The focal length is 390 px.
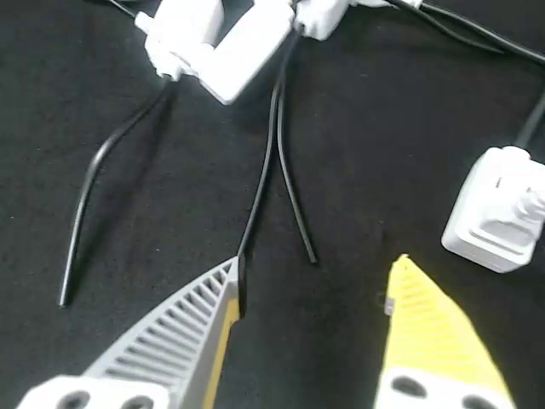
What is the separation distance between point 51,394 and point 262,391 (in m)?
0.109

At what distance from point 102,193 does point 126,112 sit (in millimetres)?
48

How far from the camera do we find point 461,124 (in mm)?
199

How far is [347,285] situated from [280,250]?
0.034 meters

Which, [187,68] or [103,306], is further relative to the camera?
[187,68]

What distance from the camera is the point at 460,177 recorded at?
18.9cm

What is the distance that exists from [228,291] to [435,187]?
0.126m

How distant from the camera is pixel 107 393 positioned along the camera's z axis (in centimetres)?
7.0

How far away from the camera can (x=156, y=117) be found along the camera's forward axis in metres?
0.209

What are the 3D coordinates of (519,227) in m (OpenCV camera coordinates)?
(0.099, 0.011, 0.149)

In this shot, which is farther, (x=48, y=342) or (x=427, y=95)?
(x=427, y=95)

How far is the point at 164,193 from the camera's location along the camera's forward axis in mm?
194

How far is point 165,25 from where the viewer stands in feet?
0.666

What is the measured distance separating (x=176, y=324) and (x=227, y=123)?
0.437 feet

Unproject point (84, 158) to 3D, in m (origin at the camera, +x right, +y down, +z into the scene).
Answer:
(-0.093, -0.022, 0.204)

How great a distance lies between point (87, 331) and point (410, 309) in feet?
0.461

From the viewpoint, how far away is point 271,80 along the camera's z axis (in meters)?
0.214

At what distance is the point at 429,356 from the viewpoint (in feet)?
0.277

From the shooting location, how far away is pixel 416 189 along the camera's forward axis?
0.617ft

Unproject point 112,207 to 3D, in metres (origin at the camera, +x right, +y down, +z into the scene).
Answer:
(-0.074, 0.004, 0.193)

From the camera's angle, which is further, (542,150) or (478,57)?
(478,57)
